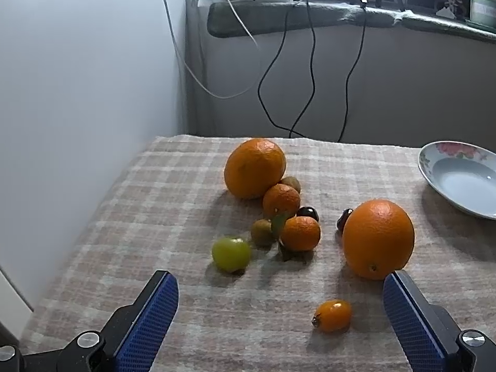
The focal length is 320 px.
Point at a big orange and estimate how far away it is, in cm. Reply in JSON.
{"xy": [377, 236], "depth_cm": 24.5}
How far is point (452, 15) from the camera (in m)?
1.084
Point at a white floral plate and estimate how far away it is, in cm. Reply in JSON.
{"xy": [487, 184], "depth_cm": 38.4}
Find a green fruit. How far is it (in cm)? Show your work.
Position in the image: (230, 252)
Opposite edges: (211, 255), (250, 255)
Span in pixels = 250 − 211 = 39 px
Actual span ≈ 3.5 cm
Distance = focal length × actual span ÷ span in pixels = 320 × 3.5 ÷ 39 = 28.7 cm
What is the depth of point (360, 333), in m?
0.227
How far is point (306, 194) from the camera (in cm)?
37.8
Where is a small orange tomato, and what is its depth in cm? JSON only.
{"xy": [331, 316], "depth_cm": 22.1}
